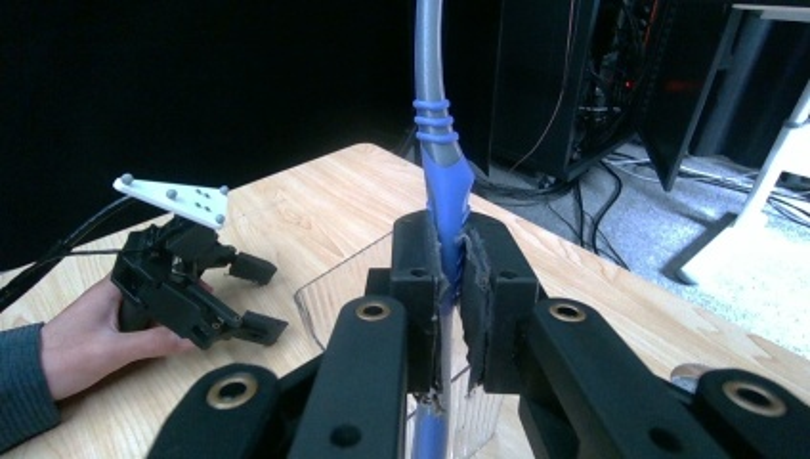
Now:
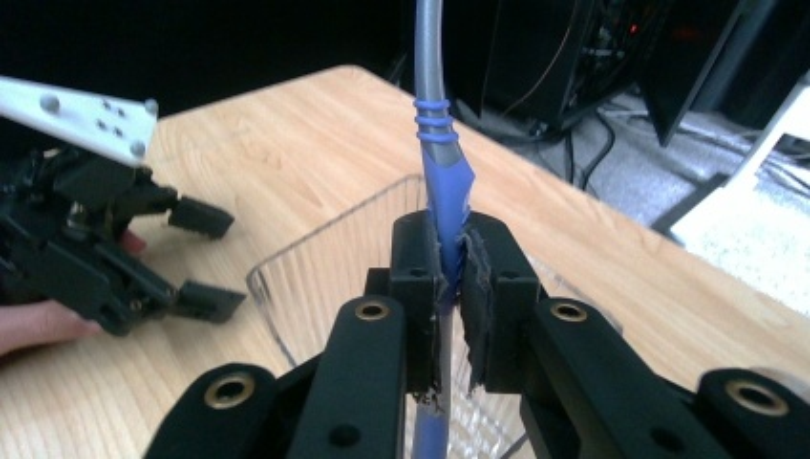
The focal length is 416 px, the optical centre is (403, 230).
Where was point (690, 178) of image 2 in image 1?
[700, 219]
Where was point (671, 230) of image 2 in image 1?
[683, 270]
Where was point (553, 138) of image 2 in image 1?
[561, 189]
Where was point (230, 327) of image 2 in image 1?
[276, 348]
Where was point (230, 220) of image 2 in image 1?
[274, 270]
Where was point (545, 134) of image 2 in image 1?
[554, 186]
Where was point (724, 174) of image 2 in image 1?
[734, 214]
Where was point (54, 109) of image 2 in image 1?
[173, 197]
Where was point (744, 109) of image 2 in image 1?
[746, 152]
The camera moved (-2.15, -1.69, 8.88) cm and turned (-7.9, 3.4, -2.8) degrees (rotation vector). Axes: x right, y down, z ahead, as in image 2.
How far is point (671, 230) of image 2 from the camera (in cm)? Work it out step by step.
Same point in image 1: (683, 270)
Lens distortion: small
With the camera's turn undone = (683, 270) rotated by (7.9, -3.4, 2.8) degrees = (646, 225)
Shift in x = 646 - 671 = -25 px
Pixels from centre = 646 - 403 = 243 px
Depth = (focal length * move right - pixels from centre * move ahead) / shift = (416 * (-2.15) - 243 * 8.88) / (-25) = (-894.4 - 2157.84) / (-25) = -3052.24 / (-25) = 122.1 cm
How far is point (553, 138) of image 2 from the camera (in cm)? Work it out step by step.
Same point in image 1: (561, 189)
Lens distortion: small
With the camera's turn undone = (561, 189) rotated by (7.9, -3.4, 2.8) degrees = (540, 139)
Shift in x = 540 - 553 = -13 px
Pixels from centre = 540 - 403 = 137 px
Depth = (focal length * move right - pixels from centre * move ahead) / shift = (416 * (-2.15) - 137 * 8.88) / (-13) = (-894.4 - 1216.56) / (-13) = -2110.96 / (-13) = 162.4 cm
